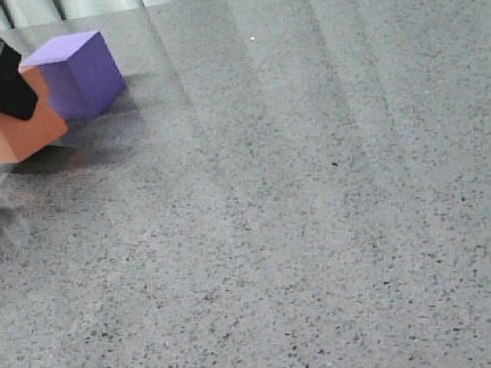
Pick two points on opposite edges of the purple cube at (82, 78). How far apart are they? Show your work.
Actual size: about 7.9 cm
Endpoints: (53, 39), (105, 107)
Size in pixels = sqrt((105 - 53)^2 + (107 - 39)^2) = 86 px
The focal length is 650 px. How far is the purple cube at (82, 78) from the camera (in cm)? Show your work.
Distance from the camera = focal length * actual size / size in pixels = 650 * 7.9 / 86 = 59.7 cm
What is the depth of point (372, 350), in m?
0.31
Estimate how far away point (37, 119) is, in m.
0.55
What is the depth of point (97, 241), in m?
0.46
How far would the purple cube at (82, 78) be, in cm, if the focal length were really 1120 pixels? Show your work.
Distance from the camera = focal length * actual size / size in pixels = 1120 * 7.9 / 86 = 102.9 cm
